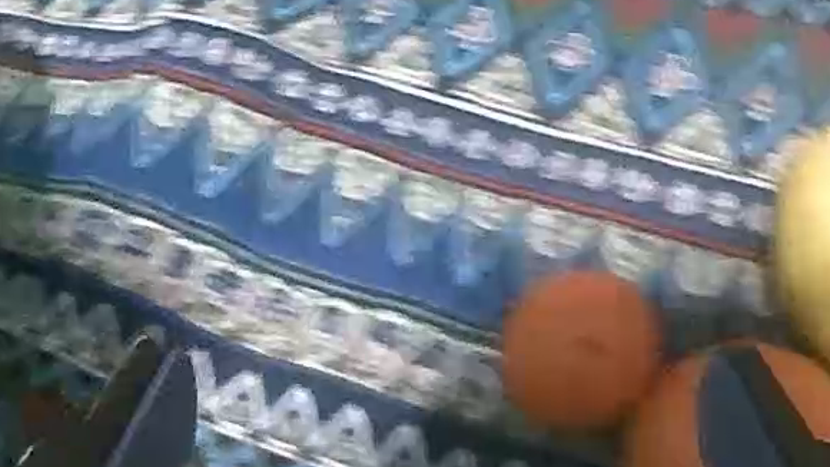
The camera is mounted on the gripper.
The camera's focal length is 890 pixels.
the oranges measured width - 1.8 inches
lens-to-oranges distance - 9.2 inches
